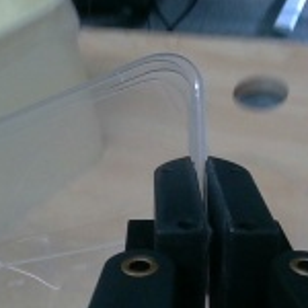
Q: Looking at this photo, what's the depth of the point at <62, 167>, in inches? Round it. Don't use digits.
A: Fourteen inches
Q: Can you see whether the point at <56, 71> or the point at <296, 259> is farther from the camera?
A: The point at <56, 71>
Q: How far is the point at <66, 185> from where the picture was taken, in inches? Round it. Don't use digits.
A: Fifteen inches
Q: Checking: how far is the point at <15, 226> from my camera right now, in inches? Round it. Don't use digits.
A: Fourteen inches
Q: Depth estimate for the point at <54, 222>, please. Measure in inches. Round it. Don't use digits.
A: Fourteen inches
